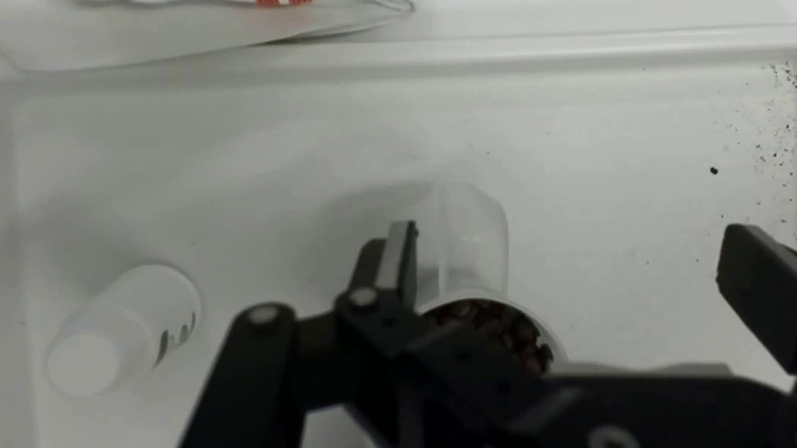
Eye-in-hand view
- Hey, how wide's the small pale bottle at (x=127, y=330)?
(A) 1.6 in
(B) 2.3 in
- A
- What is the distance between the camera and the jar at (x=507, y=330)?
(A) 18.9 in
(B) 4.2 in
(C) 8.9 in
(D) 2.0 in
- C
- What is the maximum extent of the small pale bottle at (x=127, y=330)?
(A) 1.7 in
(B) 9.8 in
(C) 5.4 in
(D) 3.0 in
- D
